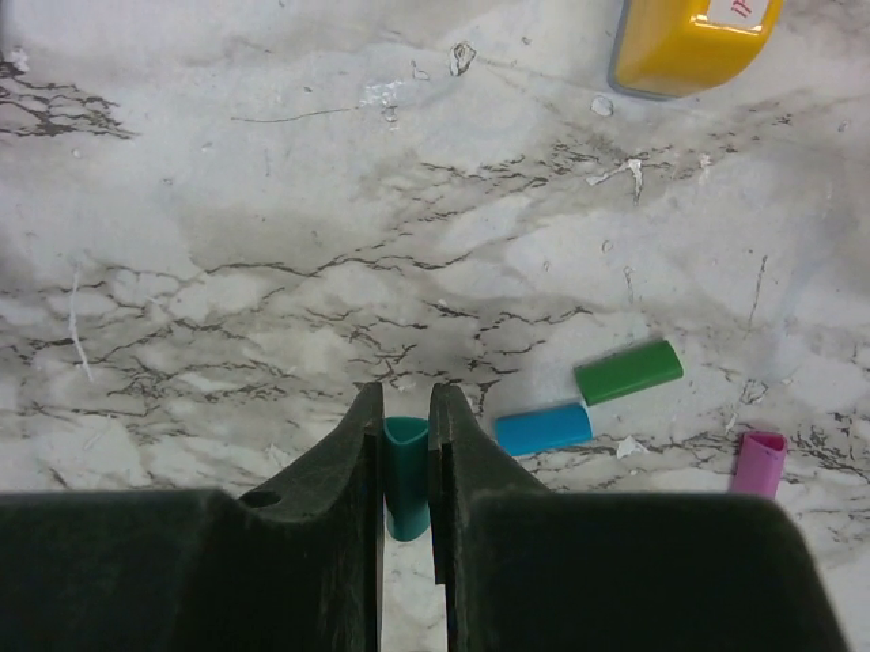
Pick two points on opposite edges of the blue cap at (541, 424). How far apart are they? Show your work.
Physical size: about 1.2 cm
Edge pixels: (539, 411), (547, 448)
Size in pixels = sqrt((547 - 539)^2 + (448 - 411)^2) = 38 px
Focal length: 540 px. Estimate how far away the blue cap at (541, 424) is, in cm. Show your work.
Distance = focal length * physical size / size in pixels = 540 * 1.2 / 38 = 17.1 cm
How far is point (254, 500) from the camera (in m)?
0.072
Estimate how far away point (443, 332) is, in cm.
17.3
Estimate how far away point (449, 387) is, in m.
0.140
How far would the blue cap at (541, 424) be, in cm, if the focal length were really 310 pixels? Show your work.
Distance = focal length * physical size / size in pixels = 310 * 1.2 / 38 = 9.8 cm
